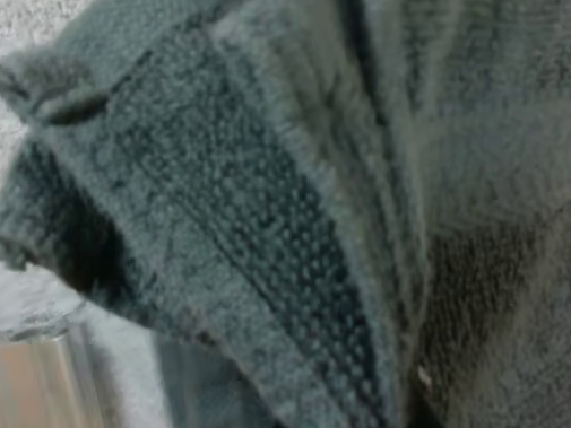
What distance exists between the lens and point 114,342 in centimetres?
22.8

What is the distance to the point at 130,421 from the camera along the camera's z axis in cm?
23.5

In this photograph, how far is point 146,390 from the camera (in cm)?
23.1

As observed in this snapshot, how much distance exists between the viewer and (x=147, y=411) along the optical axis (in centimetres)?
23.3

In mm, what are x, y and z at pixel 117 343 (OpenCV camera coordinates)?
(-55, 42, 228)

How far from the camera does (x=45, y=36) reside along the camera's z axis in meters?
0.20

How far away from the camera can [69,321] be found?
22.7cm

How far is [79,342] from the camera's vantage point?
228 millimetres

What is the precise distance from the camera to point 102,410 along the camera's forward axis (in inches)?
9.17

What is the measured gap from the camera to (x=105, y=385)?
0.761 ft
